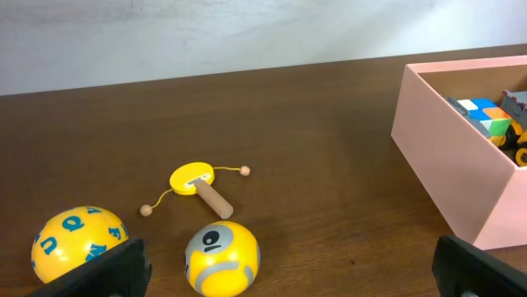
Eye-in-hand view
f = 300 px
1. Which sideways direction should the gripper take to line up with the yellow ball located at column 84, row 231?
left
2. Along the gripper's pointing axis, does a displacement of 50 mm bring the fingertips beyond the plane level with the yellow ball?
No
